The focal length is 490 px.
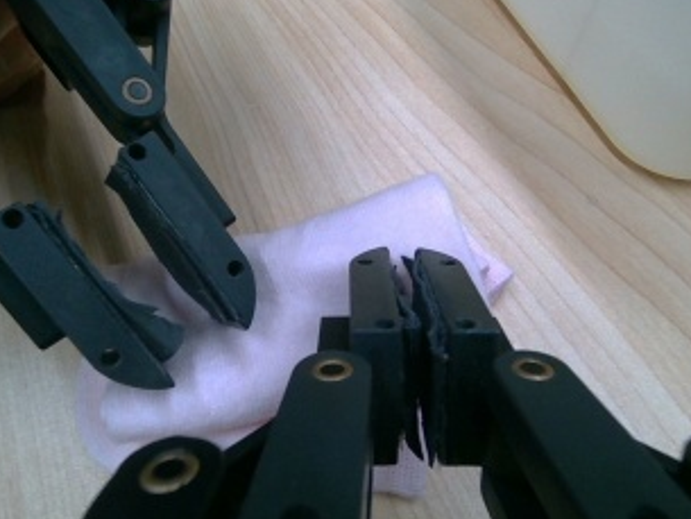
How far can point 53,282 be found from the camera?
84mm

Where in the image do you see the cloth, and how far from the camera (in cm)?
(295, 268), 9.8 cm

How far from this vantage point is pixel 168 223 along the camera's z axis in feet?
0.302

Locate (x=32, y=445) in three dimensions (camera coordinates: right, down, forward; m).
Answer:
(-0.070, 0.042, 0.113)

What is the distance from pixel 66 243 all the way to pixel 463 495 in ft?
0.316

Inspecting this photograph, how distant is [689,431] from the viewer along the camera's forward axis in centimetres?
11.9

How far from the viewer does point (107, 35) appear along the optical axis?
89 mm

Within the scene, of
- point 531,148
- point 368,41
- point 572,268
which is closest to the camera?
point 572,268

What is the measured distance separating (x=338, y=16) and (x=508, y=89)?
0.237ft

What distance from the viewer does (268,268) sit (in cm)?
10.1

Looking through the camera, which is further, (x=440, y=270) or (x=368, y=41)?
(x=368, y=41)

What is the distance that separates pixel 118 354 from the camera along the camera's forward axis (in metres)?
0.088

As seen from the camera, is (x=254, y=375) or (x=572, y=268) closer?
(x=254, y=375)

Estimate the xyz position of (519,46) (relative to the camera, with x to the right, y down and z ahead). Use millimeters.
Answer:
(68, -83, 188)

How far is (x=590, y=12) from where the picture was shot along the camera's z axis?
0.152m

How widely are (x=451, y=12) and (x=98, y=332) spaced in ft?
0.590

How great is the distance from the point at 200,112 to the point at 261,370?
0.322ft

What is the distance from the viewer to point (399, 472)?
10.9 cm
